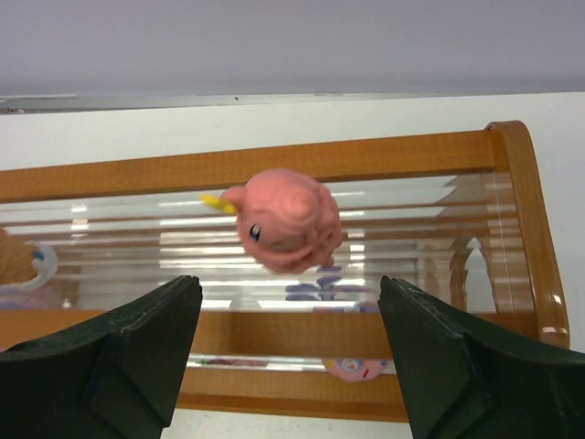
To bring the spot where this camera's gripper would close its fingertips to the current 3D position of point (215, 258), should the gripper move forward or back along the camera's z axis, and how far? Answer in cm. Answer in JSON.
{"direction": "forward", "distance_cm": 4.1}

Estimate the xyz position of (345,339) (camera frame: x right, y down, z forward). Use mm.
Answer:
(24, 53, 156)

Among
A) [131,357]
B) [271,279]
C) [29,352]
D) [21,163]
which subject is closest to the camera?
[29,352]

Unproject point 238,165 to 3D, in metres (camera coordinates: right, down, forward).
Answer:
(-0.028, -0.028, 0.189)

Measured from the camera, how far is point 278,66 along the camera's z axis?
489 mm

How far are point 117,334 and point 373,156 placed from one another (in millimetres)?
137

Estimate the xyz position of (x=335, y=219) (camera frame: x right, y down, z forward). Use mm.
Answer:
(15, 0, 123)

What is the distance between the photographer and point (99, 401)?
0.228 feet

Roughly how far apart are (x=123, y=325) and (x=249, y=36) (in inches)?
17.26

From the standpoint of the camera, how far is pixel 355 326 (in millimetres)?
157

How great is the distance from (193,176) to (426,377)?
147mm

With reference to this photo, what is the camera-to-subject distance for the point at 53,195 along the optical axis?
0.208m

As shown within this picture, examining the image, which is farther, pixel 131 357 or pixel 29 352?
pixel 131 357

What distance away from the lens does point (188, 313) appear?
12.7cm

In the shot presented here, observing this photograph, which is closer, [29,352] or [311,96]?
[29,352]

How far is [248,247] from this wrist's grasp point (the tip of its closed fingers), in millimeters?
31

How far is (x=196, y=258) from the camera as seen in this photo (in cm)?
19.3

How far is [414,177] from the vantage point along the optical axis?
17.4cm

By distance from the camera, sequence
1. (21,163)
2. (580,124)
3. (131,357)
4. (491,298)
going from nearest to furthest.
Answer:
(131,357), (491,298), (580,124), (21,163)

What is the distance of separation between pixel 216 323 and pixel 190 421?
345 millimetres

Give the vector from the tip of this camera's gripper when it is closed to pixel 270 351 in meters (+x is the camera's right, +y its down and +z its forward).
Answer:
(-0.006, 0.041, 0.011)

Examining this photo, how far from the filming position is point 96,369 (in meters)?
0.069

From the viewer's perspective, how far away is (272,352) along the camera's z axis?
16.0 cm

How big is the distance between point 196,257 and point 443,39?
0.397m

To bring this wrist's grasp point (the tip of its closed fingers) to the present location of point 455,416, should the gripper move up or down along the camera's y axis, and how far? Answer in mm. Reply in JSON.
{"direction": "down", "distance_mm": 24}

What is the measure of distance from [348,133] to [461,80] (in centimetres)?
16.2

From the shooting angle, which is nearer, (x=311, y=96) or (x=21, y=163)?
(x=311, y=96)
